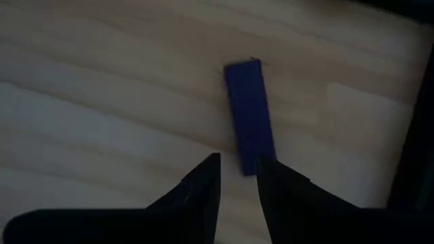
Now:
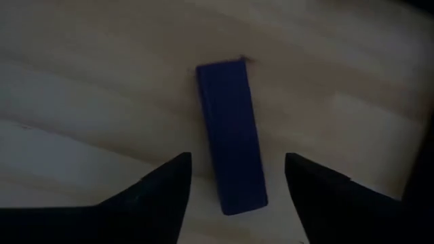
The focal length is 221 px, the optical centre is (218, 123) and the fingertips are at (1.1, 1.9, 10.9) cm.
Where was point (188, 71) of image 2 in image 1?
[214, 70]
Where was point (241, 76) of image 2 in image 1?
[257, 74]
